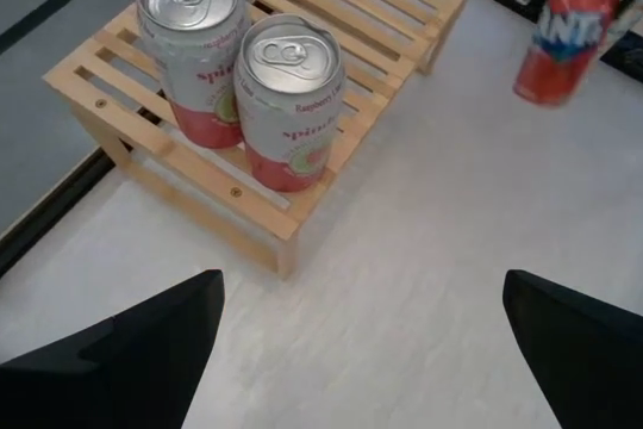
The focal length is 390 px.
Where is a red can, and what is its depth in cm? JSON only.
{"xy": [574, 22], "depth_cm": 37.1}
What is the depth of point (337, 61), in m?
0.208
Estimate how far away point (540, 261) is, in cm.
49.7
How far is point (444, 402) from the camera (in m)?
0.427
